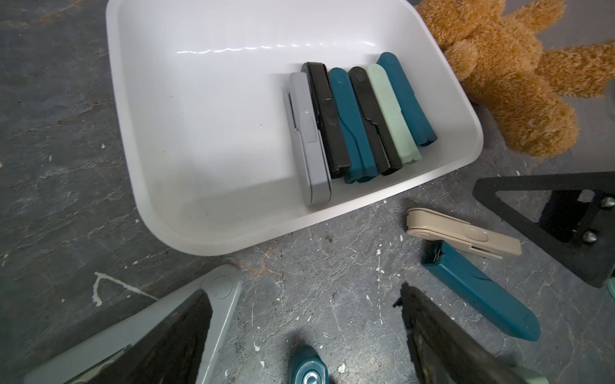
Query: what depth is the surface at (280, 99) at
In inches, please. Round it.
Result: 11 in from the camera.
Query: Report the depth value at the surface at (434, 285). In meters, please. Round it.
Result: The surface at (434, 285) sits about 0.25 m away.
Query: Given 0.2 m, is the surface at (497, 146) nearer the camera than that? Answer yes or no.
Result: No.
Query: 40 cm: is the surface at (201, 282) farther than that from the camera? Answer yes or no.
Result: No.
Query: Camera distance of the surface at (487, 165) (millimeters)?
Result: That's 340 mm.
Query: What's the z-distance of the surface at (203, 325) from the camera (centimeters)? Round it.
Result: It's 9 cm away.
